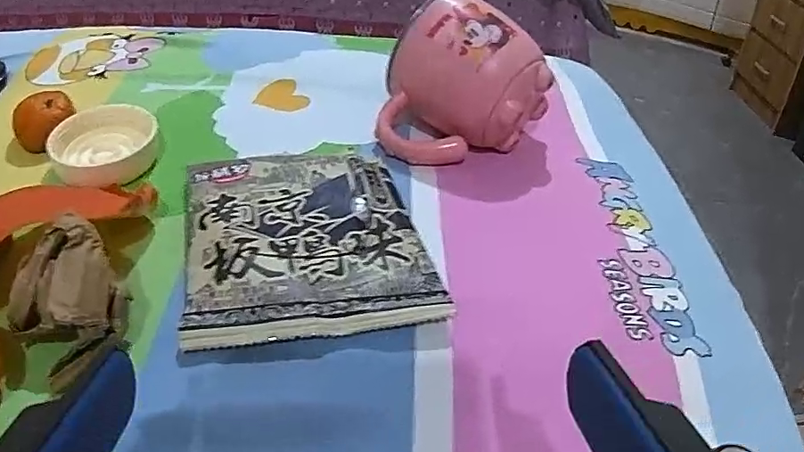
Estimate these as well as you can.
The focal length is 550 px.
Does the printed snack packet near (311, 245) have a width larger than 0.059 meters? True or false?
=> True.
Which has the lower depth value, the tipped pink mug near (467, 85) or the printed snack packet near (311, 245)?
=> The printed snack packet.
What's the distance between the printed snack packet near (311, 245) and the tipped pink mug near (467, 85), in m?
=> About 0.121 meters.
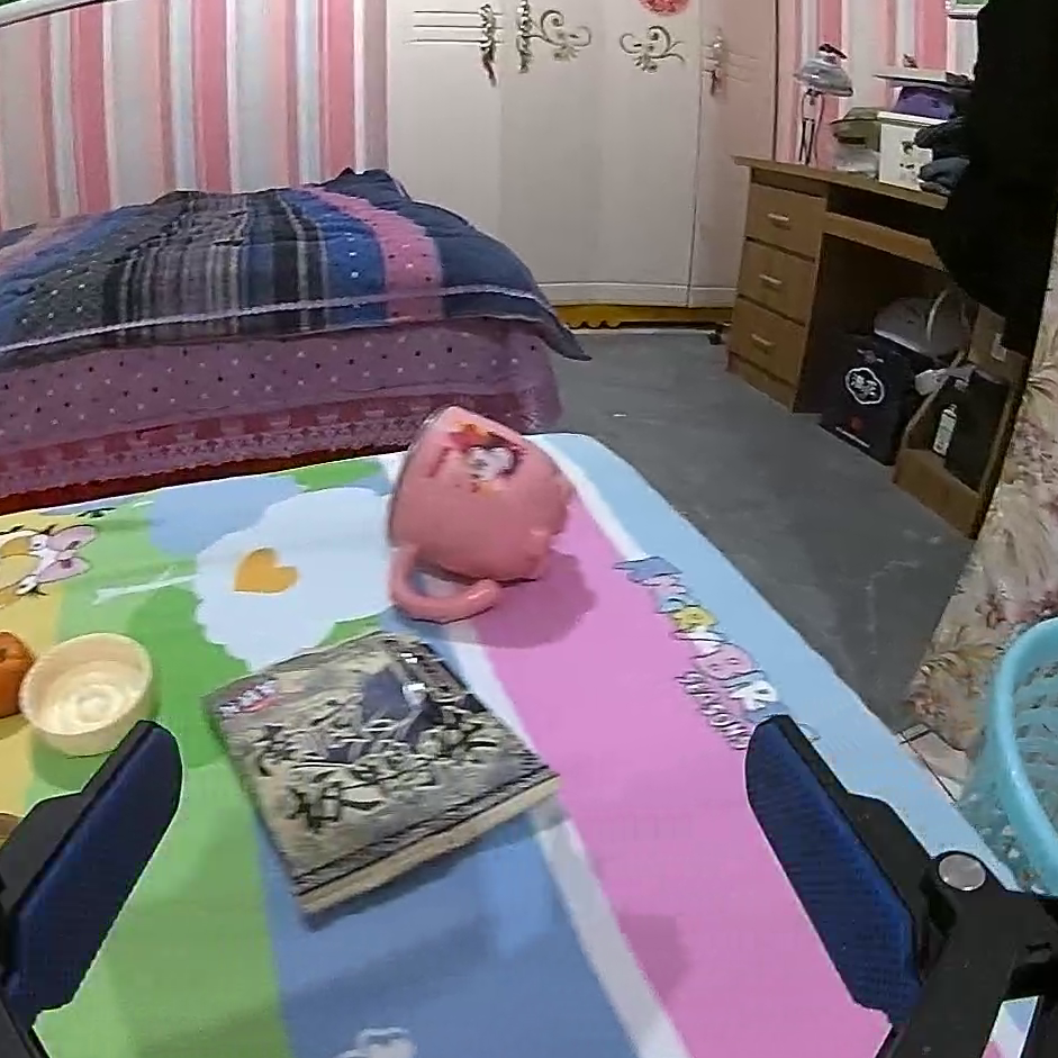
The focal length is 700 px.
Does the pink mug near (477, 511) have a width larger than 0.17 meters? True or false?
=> False.
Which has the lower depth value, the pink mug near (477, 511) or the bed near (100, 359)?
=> The pink mug.
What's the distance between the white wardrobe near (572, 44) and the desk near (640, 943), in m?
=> About 2.623 meters.
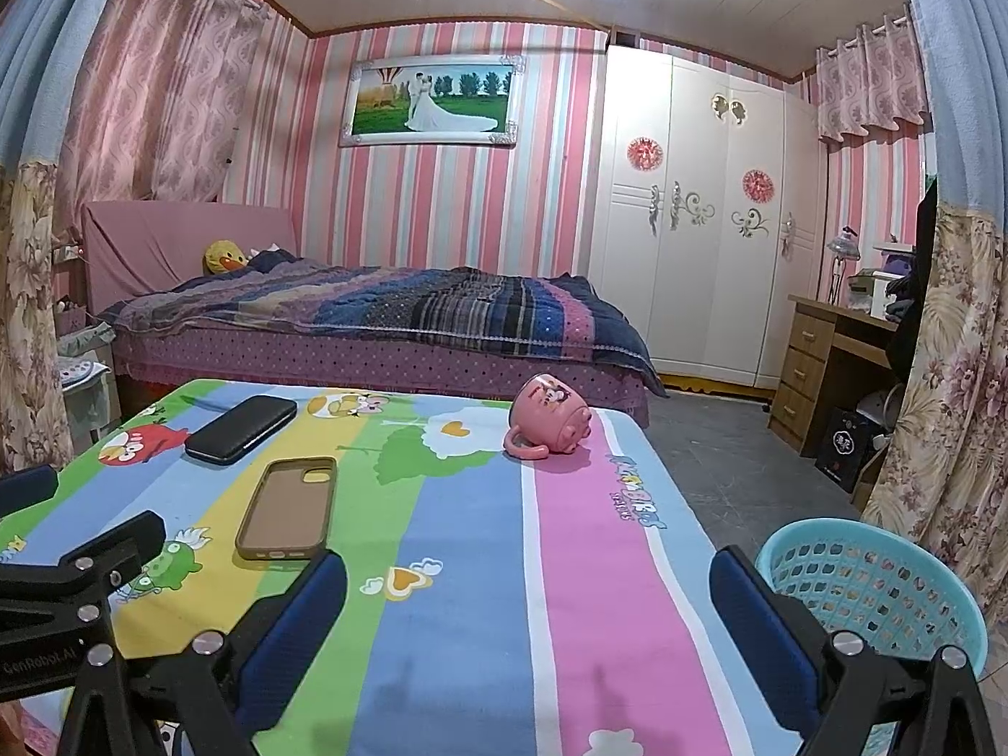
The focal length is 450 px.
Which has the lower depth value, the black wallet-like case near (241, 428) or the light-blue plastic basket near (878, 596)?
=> The light-blue plastic basket.
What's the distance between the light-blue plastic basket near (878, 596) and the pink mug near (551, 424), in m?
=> About 0.424 meters.
